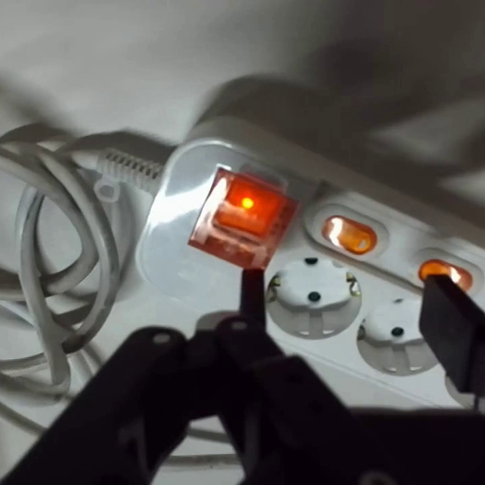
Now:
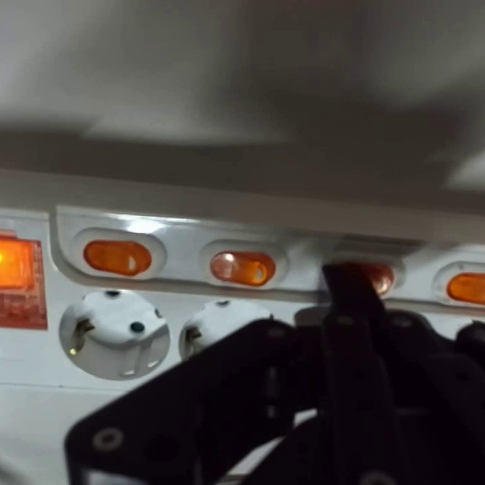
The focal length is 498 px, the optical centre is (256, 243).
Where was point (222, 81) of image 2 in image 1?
[468, 117]
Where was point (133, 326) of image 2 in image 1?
[311, 294]
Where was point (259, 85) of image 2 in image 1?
out of view
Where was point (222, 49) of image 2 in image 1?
[481, 92]
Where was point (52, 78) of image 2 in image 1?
[333, 70]
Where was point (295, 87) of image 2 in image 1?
out of view
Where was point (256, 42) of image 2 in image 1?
out of view
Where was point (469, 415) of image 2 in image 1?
on the gripper
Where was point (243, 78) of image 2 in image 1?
out of view
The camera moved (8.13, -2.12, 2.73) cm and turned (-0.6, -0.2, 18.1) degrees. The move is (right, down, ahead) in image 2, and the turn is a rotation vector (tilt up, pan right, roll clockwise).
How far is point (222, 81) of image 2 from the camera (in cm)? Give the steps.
Match in image 1: (468, 117)
Lens distortion: small
Without the rotation = (468, 117) rotated by (0.6, 0.2, -18.1) degrees = (420, 51)
Shift in x = 420 − 222 = 198 px
Pixels from centre = 420 − 256 = 164 px
Depth = (focal length × move right − pixels from centre × move ahead) ÷ shift = (498 × 8.13 − 164 × 2.73) ÷ 198 = (4048.74 − 447.72) ÷ 198 = 3601.02 ÷ 198 = 18.2 cm
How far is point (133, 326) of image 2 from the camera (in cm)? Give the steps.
Match in image 1: (311, 294)
Lens distortion: small
Without the rotation = (311, 294) rotated by (0.6, 0.2, -18.1) degrees = (325, 269)
Shift in x = 325 − 133 = 192 px
Pixels from centre = 325 − 256 = 69 px
Depth = (focal length × move right − pixels from centre × move ahead) ÷ shift = (498 × 8.13 − 69 × 2.73) ÷ 192 = (4048.74 − 188.37) ÷ 192 = 3860.37 ÷ 192 = 20.1 cm
